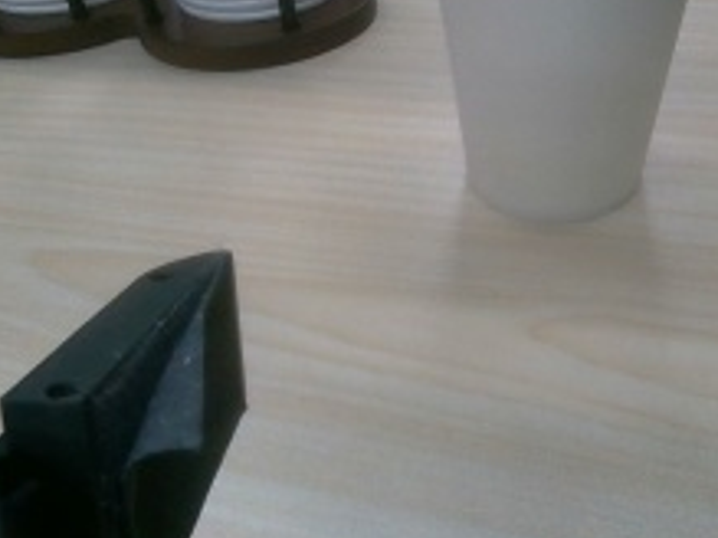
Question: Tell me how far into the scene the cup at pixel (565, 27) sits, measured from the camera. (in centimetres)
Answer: 15.5 cm

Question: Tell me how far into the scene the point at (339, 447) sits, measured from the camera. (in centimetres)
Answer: 15.5 cm

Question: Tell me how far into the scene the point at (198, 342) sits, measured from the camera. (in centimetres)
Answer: 8.4 cm

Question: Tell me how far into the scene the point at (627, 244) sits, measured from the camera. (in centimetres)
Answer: 18.9 cm

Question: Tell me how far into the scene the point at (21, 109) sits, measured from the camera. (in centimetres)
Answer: 29.1 cm

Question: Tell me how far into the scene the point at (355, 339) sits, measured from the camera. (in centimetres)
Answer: 17.7 cm

